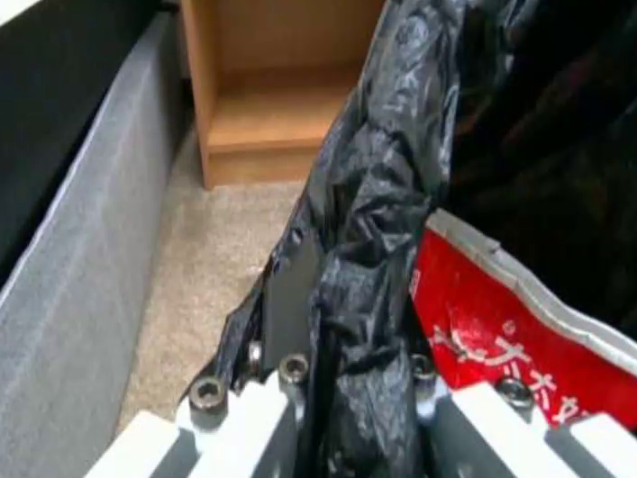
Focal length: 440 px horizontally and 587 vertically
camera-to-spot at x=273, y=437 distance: 79 millimetres.
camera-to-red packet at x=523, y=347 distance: 241 millimetres.
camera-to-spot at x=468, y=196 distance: 255 millimetres.
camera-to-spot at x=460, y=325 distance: 253 millimetres.
